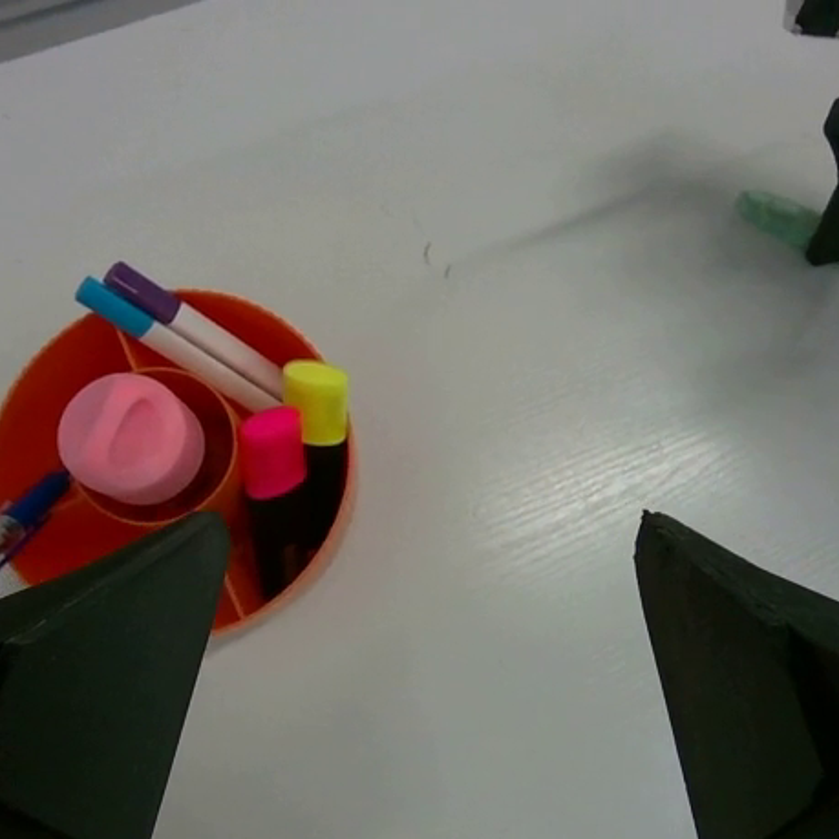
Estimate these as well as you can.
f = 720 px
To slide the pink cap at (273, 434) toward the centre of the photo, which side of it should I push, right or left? Left.
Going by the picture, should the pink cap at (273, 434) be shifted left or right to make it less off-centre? Right.
